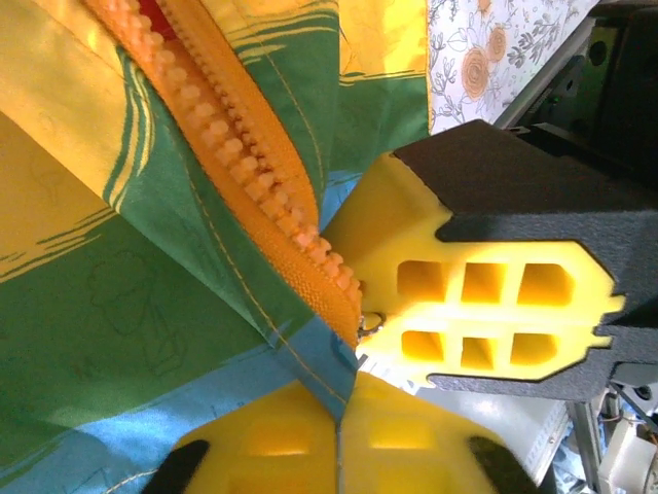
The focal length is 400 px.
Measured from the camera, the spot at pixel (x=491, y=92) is 13.7 inches away.
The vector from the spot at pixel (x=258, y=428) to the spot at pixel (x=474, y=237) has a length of 2.1 inches.
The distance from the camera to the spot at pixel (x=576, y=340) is 3.4 inches.
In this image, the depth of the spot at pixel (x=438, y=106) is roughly 11.9 inches.
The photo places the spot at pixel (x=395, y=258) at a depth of 3.1 inches.
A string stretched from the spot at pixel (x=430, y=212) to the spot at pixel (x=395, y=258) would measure 0.5 inches.
